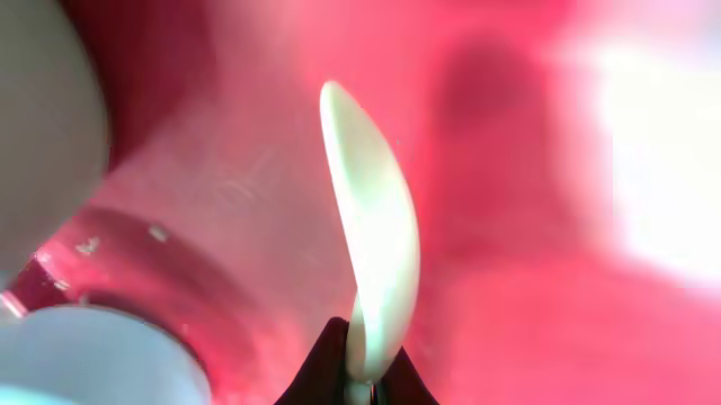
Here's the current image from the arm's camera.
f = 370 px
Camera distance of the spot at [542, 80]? 7 cm.
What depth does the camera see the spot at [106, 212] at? Close to 13 cm.
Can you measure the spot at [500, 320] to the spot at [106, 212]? Roughly 14 cm in a straight line.
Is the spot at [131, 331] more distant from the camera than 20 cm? Nope.
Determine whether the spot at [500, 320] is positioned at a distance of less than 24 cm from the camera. Yep.
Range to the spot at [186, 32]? Approximately 9 cm.
